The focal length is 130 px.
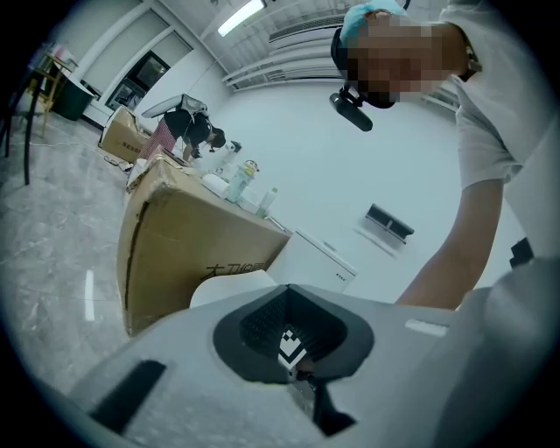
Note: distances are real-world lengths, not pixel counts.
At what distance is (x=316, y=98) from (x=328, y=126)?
66.9 cm

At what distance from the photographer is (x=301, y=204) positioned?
3.262 ft

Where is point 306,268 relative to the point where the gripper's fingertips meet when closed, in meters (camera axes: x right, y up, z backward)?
(0.098, -0.179, -0.496)

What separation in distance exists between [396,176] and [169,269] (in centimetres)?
129.1

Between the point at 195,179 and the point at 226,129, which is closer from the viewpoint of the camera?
the point at 195,179

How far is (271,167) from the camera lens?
123.2 centimetres

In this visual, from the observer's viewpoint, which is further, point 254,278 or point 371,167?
point 371,167

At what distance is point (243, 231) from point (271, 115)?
1855 mm

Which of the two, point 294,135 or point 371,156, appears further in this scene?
point 294,135

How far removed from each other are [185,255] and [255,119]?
2122 mm

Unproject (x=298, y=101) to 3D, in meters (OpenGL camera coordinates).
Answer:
(0.190, 1.577, -1.410)

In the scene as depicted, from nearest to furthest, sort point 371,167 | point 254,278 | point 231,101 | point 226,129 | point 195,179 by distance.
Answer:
point 195,179 → point 254,278 → point 371,167 → point 226,129 → point 231,101

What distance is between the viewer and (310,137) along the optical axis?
1.147 m

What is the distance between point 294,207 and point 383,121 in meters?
1.185

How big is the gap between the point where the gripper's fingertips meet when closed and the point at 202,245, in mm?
336

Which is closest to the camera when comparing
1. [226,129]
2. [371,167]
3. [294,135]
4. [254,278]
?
[254,278]

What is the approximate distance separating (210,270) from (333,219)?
772 millimetres

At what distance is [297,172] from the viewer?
3.569 feet

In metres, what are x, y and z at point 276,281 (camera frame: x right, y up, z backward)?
(-0.040, -0.322, -0.650)

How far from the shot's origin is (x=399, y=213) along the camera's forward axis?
692mm

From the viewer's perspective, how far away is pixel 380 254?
2.261ft

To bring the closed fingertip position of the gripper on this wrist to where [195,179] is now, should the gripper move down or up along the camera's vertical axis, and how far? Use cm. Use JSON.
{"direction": "up", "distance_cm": 21.2}

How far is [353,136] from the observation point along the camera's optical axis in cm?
96.4

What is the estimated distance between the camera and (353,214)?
0.817 m

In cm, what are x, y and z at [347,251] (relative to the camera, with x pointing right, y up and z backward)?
(39.9, -20.2, -77.5)

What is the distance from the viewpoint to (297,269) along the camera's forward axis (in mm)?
622

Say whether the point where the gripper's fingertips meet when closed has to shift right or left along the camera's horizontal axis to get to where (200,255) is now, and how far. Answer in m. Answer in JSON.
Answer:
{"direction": "left", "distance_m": 0.262}
